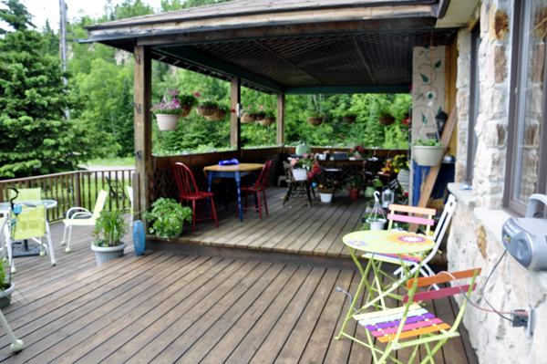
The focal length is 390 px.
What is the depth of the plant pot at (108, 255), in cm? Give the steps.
Opposite edges: (90, 246), (126, 246)
Actual size: about 39.4 cm
Size in the image = 126 - 90 = 36 px
Depth = focal length * actual size / size in the image = 390 * 39.4 / 36 = 426.8 cm
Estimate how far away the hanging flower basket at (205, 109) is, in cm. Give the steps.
Opposite edges: (196, 108), (217, 107)
Actual size: about 33.4 cm
Size in the image = sqrt((217 - 196)^2 + (108 - 107)^2) = 21 px
Depth = focal length * actual size / size in the image = 390 * 33.4 / 21 = 620.3 cm
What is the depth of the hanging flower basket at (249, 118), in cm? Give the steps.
Opposite edges: (240, 117), (257, 118)
Actual size: about 33.2 cm
Size in the image = sqrt((257 - 240)^2 + (118 - 117)^2) = 17 px
Depth = focal length * actual size / size in the image = 390 * 33.2 / 17 = 761.6 cm
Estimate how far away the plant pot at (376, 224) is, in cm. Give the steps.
Opposite edges: (369, 222), (385, 222)
Actual size: about 17.9 cm
Size in the image = 385 - 369 = 16 px
Depth = focal length * actual size / size in the image = 390 * 17.9 / 16 = 436.3 cm
